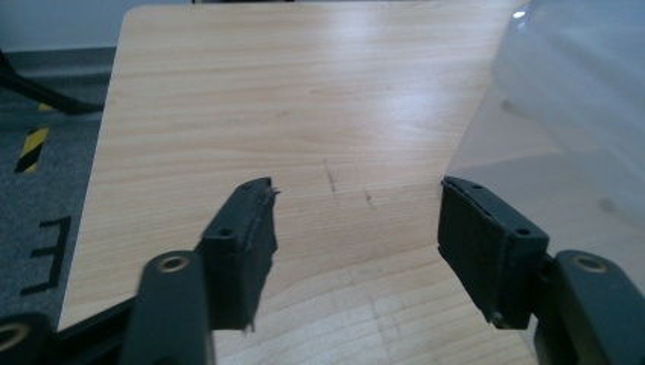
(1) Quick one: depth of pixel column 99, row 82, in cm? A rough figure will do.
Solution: 119 cm
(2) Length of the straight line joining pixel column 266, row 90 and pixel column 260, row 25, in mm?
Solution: 118 mm
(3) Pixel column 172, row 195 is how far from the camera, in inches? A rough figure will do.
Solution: 8 in
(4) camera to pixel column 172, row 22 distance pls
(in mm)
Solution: 342 mm
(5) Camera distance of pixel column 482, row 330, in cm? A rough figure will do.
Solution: 17 cm
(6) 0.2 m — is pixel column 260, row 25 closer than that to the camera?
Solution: no
